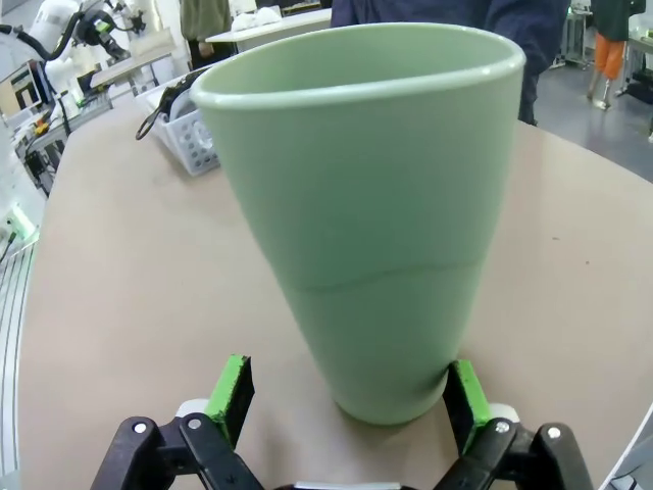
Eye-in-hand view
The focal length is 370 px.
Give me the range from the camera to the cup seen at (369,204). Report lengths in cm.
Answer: 7.4
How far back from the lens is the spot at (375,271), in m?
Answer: 0.089
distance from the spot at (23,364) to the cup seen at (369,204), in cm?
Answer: 32.7
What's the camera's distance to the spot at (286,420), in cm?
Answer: 17.8
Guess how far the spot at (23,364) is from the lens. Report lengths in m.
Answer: 0.228
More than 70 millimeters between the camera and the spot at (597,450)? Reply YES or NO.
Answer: YES
